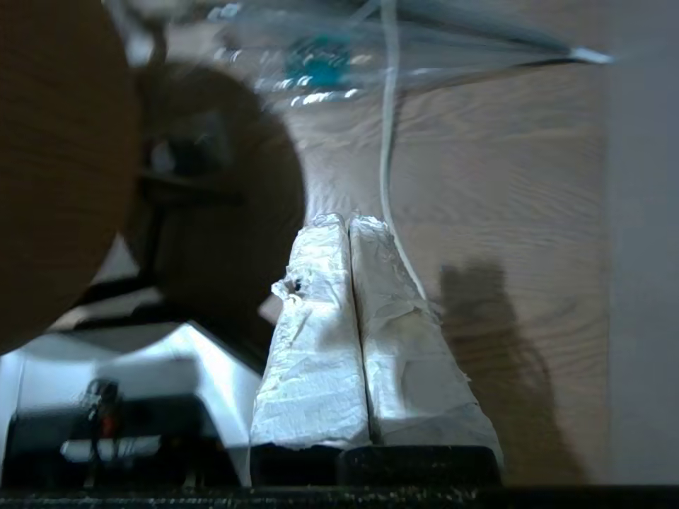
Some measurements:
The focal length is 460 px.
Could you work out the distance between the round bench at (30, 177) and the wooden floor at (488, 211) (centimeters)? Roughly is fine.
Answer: About 70 cm
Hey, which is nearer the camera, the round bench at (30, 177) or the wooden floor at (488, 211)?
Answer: The round bench
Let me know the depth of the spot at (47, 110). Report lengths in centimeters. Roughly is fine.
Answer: About 24 cm
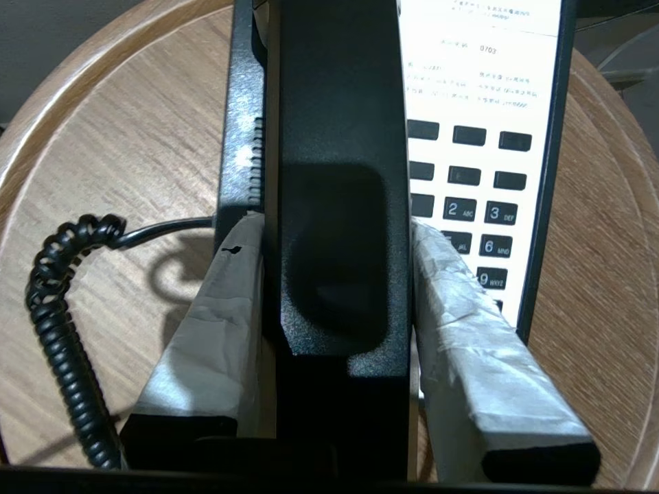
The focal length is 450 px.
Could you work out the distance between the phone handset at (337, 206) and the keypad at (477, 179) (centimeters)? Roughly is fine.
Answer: About 13 cm
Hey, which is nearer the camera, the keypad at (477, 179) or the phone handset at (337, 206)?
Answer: The phone handset
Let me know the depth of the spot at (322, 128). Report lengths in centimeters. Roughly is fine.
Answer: About 10 cm
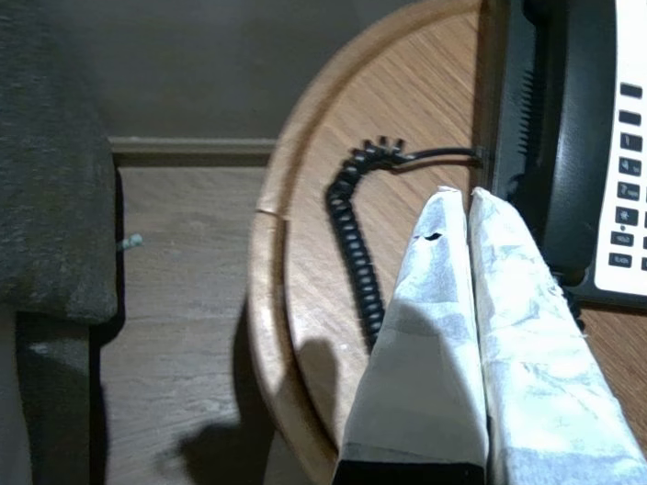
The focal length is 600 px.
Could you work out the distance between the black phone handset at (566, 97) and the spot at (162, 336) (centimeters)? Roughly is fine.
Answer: About 71 cm
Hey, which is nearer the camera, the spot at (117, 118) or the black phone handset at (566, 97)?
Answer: The black phone handset at (566, 97)
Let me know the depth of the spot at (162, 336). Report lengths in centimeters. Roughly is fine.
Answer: About 88 cm
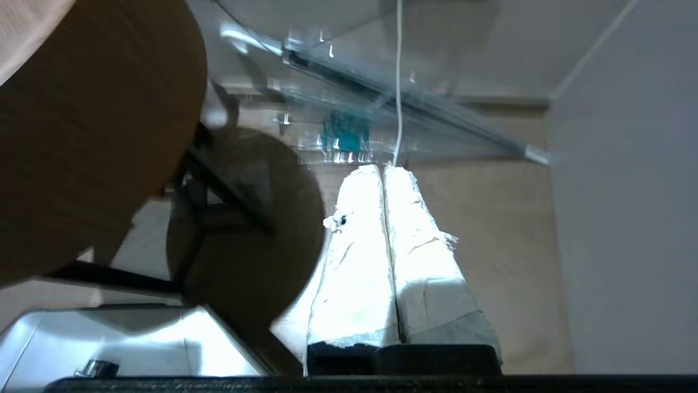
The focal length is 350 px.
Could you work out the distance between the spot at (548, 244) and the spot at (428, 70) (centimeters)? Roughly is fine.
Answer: About 45 cm
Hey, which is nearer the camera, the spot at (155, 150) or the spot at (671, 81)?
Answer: The spot at (155, 150)
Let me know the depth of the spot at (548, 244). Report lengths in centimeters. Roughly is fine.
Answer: About 75 cm
